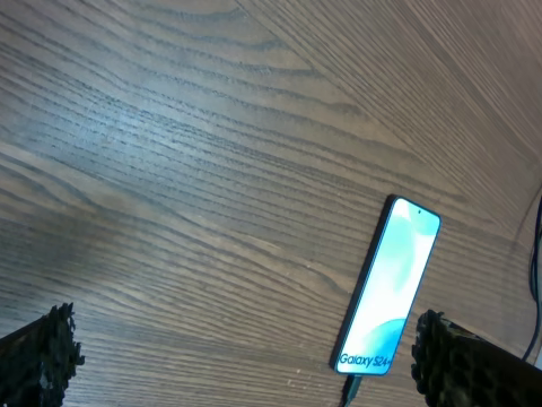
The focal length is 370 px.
How far into the scene is the spot at pixel (475, 52), counting from the camera?
=> ~349 millimeters
How far into the scene is the spot at pixel (315, 262), counting from the camera?
=> ~280 millimeters
How far into the scene is the spot at pixel (361, 257), counting from the camera?
=> ~310 millimeters
How far into the scene is the spot at pixel (98, 139), counting from the camera?
=> ~180 millimeters
How far into the scene is the spot at pixel (107, 308), counting from the camera?
=> ~197 millimeters
How far into the scene is the spot at pixel (302, 276), counting from the camera?
=> ~275 millimeters
